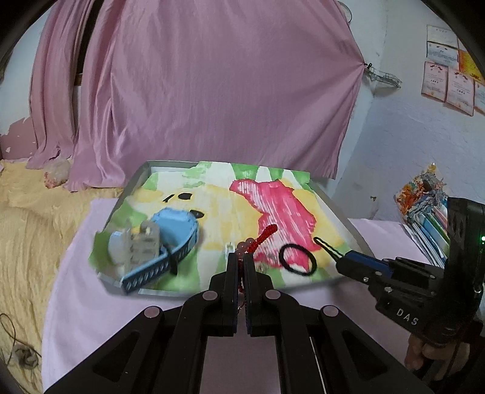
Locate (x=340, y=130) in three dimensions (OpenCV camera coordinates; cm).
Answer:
(65.4, -52.5, 100.1)

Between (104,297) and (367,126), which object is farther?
(367,126)

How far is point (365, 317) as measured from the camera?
17.7 cm

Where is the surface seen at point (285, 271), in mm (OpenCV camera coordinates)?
(55, 74, 216)

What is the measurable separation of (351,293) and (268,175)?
265mm

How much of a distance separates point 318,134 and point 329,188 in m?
0.57

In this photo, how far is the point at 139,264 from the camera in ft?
0.43

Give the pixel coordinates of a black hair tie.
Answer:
[299, 264]

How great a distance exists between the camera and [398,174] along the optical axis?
835 mm

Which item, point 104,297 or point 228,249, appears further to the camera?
point 228,249

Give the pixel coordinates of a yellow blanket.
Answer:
[31, 227]

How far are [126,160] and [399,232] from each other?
3.248 feet

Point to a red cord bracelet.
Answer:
[264,238]

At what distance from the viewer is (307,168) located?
1.11m

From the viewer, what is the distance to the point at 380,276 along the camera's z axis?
119mm

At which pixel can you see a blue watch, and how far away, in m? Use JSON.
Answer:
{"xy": [173, 230], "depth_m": 0.195}

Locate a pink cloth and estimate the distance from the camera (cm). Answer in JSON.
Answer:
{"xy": [91, 273], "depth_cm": 15.0}

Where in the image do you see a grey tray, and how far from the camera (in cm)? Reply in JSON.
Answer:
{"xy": [341, 217], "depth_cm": 30.5}

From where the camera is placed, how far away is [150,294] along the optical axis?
0.13m

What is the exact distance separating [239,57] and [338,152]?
0.86m

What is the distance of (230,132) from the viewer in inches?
35.15

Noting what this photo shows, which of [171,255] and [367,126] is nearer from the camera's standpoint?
[171,255]

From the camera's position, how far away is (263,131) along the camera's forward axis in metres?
0.93
